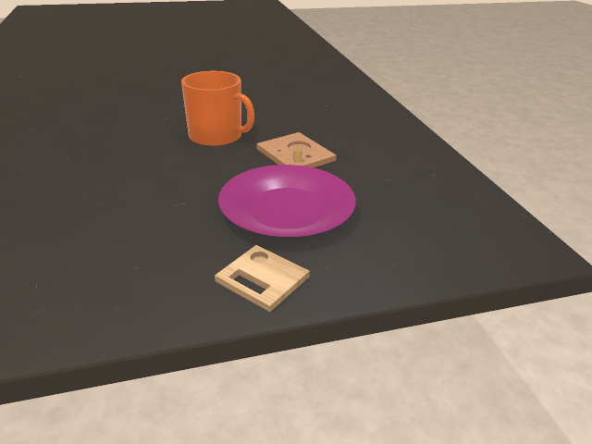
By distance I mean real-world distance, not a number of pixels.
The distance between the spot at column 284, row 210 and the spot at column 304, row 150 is 17 cm.
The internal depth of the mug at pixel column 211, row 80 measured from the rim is 8 cm.
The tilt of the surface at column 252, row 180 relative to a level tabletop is 24°.
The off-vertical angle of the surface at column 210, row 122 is 2°.
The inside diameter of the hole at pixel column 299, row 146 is 4 cm.
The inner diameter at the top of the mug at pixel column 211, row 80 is 8 cm.
